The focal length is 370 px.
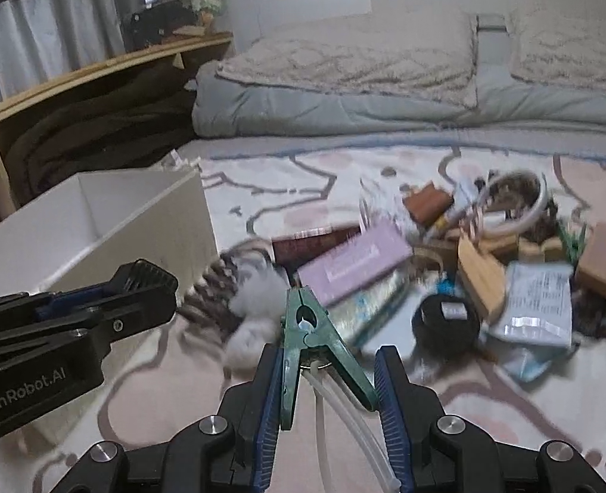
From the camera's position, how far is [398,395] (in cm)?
8.7

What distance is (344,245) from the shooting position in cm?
33.4

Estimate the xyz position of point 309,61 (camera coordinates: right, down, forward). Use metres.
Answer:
(0.010, -0.483, 0.874)

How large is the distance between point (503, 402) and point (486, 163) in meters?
0.394

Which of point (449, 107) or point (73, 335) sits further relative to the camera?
point (449, 107)

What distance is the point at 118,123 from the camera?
751mm

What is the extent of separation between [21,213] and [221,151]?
0.550 m

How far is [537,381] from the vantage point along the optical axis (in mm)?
201

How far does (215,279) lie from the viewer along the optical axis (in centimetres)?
32.6

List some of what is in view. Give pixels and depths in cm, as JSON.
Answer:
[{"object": "green clip", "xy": [310, 335], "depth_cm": 11.8}]

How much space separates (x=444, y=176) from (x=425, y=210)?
0.162 m

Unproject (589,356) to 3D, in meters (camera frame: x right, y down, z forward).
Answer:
(0.207, 0.079, 0.200)

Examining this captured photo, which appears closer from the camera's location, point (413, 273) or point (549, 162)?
point (413, 273)

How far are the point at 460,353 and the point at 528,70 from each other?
2.655 feet

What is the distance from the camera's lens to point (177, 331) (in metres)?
0.323

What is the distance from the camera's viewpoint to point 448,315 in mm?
238

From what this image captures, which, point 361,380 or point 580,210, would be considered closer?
point 361,380

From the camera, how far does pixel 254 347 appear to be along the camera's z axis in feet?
0.856
